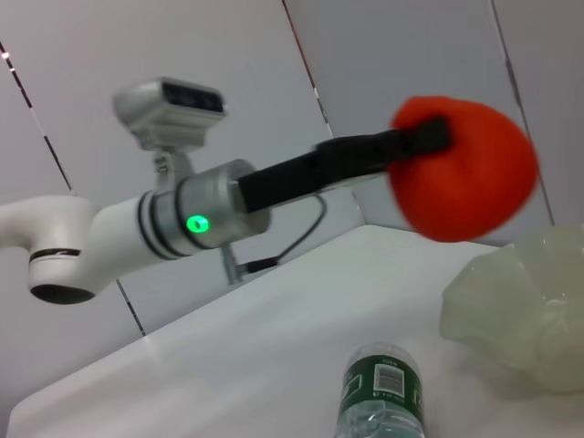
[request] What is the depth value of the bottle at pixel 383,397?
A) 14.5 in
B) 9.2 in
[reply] A)
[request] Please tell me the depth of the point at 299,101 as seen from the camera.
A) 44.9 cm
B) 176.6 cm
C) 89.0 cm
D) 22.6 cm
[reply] C)
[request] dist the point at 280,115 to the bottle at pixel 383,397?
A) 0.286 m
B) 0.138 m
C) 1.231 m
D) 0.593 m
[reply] D)
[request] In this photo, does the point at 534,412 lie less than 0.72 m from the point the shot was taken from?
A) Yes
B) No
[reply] A)
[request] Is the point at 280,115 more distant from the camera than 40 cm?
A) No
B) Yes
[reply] B)
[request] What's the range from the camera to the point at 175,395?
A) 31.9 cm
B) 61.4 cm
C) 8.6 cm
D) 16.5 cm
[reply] B)
